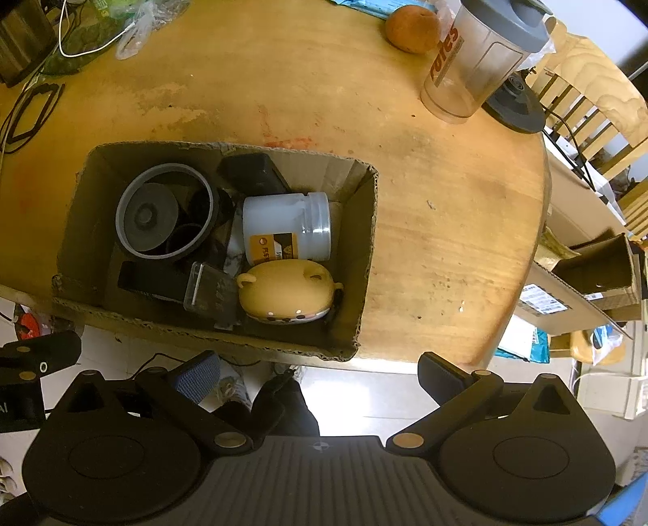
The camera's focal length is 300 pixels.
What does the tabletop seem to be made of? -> The tabletop seems to be made of wood.
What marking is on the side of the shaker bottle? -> Dark reddish-brown lettering
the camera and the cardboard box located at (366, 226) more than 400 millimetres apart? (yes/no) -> No.
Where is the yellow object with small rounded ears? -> It is in the open box on the table, next to a clear jar with a label.
